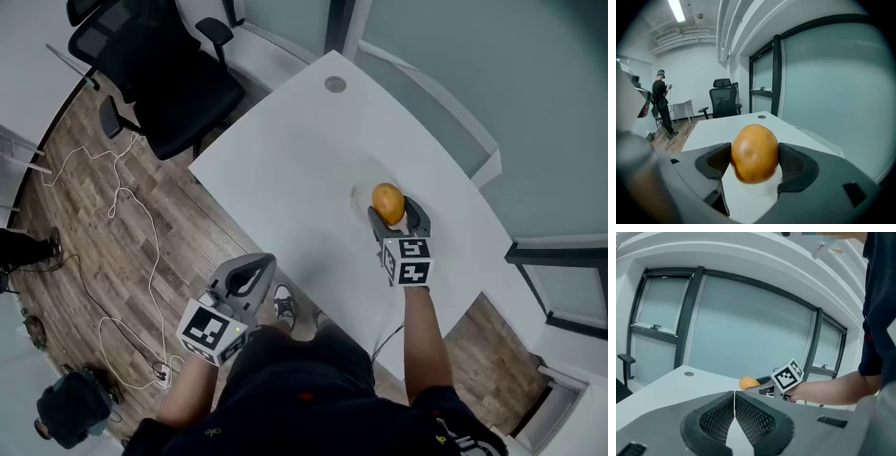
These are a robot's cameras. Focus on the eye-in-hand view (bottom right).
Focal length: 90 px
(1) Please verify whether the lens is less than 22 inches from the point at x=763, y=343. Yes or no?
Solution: no
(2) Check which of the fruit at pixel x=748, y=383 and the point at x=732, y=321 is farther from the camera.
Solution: the point at x=732, y=321
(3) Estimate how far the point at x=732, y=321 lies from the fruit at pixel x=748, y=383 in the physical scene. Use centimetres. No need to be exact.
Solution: 84 centimetres
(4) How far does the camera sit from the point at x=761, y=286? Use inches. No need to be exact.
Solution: 42 inches
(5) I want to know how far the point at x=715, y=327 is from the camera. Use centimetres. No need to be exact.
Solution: 99 centimetres
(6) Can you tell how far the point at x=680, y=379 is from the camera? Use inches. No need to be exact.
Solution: 16 inches
